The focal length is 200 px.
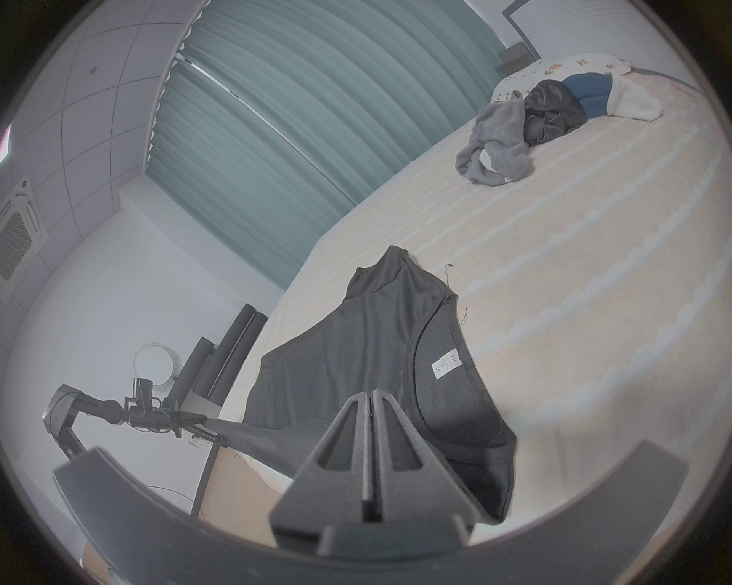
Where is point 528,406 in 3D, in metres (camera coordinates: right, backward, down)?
(0.126, -0.111, 0.088)

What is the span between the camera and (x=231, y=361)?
185.9 centimetres

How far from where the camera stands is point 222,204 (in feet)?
5.969

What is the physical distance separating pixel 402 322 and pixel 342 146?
162.2 centimetres

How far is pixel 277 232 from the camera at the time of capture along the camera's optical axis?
2024 mm

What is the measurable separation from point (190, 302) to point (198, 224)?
41.60 inches

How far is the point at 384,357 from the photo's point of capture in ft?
0.840

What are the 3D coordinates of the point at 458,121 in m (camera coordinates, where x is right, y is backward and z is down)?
(0.671, -1.058, -1.238)

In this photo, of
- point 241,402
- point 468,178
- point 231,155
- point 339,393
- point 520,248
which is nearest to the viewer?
point 520,248

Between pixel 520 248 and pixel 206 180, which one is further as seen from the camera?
pixel 206 180

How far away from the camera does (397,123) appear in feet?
3.784

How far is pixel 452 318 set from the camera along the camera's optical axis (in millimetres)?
218

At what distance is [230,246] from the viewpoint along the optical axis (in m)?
2.244

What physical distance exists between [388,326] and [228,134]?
2.206 meters

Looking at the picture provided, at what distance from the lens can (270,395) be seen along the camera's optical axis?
42.3 cm

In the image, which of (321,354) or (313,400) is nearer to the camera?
(313,400)

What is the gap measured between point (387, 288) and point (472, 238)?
0.170 metres

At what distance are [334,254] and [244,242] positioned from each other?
194.4 centimetres

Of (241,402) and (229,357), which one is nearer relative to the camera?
(241,402)

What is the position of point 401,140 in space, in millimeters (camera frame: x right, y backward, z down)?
(271, -1232, -1135)

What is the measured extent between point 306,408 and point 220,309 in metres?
2.379

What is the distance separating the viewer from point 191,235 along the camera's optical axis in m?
1.948

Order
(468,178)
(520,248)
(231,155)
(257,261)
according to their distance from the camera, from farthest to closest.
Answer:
(257,261)
(231,155)
(468,178)
(520,248)
